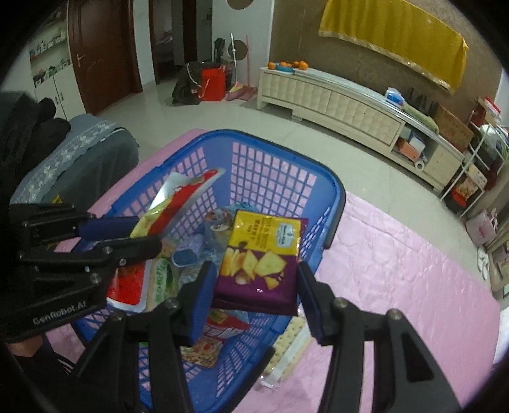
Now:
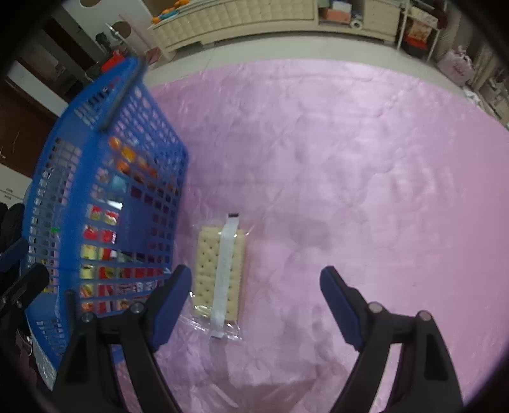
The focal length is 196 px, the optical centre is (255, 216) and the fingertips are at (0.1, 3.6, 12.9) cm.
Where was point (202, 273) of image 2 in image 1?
[278, 343]
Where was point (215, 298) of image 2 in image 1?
[280, 362]
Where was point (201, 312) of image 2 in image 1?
[267, 370]
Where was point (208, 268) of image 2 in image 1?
[284, 341]
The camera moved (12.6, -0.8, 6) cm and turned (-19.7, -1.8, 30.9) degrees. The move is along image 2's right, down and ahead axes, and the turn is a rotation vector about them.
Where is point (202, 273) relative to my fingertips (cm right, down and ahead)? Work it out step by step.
Same point in image 1: (278, 343)
Lens distortion: too large to triangulate
Depth ≈ 14.7 cm
Right of the camera ≈ -4.3 cm
Down from the camera ≈ 4.6 cm
From the fingertips = (right, down, depth) − fingertips = (-4.3, 4.6, 14.7) − (0.1, 3.6, 12.9) = (-4.4, 1.0, 1.8) cm
Is that point where the fingertips would close? maybe
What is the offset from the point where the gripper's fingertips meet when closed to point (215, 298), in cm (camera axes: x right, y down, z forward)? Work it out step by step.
Same point in image 1: (280, 362)
Lens distortion: too large to triangulate
Depth ≈ 14.7 cm
Right of the camera ≈ -3.3 cm
Down from the camera ≈ 6.7 cm
From the fingertips = (right, down, depth) − fingertips = (-3.3, 6.7, 14.7) − (0.1, 3.6, 12.9) = (-3.4, 3.1, 1.8) cm
Is that point where the fingertips would close? no
